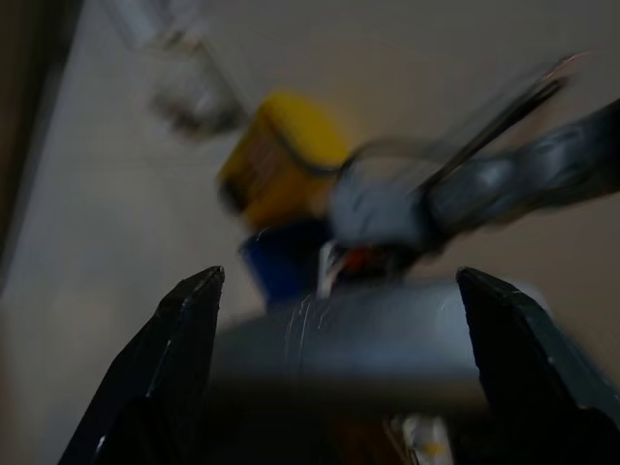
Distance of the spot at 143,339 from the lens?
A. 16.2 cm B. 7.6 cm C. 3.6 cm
B.
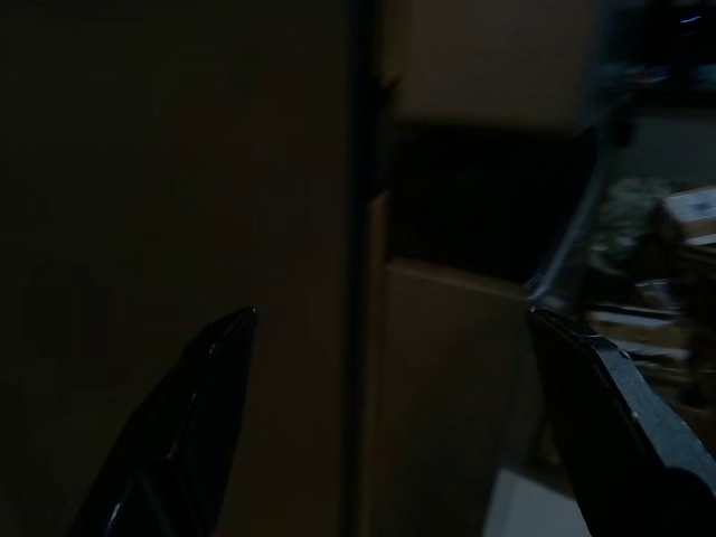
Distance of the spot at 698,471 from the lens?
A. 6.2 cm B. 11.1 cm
A.
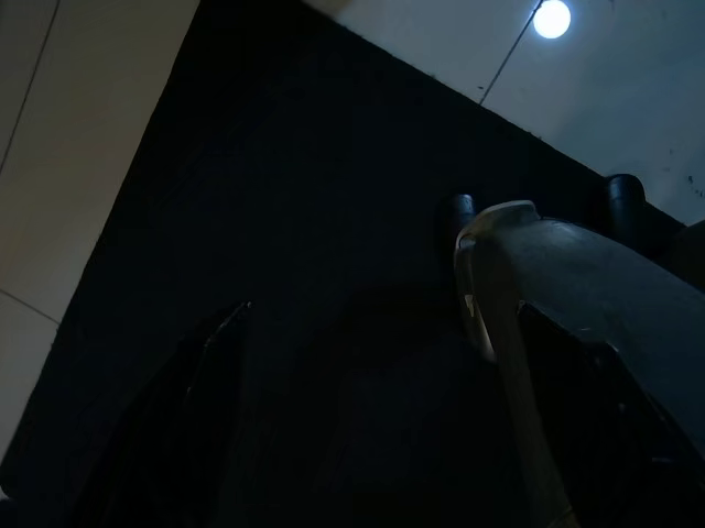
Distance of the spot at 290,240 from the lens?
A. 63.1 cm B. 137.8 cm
A.
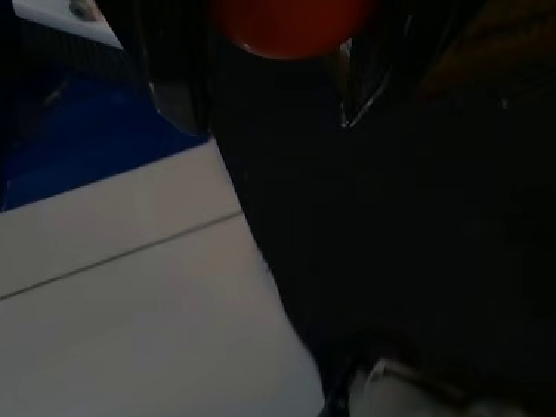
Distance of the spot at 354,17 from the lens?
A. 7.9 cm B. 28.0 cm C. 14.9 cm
A.
